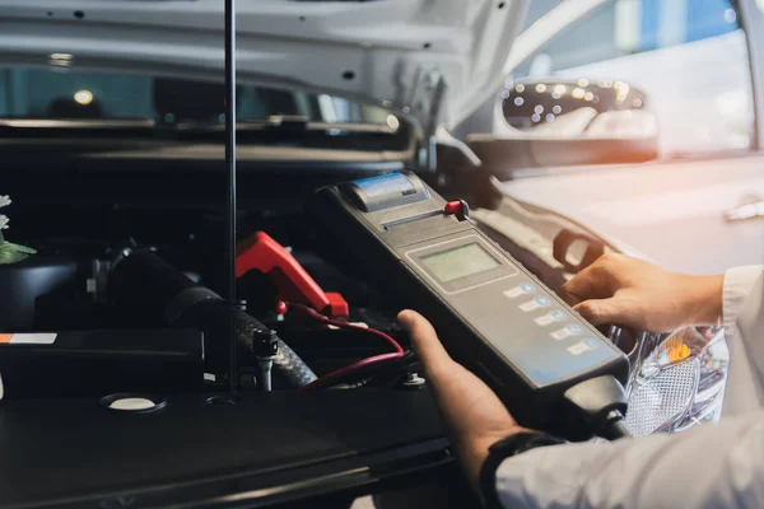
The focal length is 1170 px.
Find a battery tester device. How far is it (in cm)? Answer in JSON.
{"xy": [481, 303], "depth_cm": 81.4}
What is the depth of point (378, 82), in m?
1.544
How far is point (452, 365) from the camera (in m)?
0.777
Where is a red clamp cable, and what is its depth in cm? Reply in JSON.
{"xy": [285, 275], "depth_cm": 103.0}
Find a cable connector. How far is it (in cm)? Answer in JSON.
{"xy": [600, 406], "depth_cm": 74.8}
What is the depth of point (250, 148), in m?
1.444
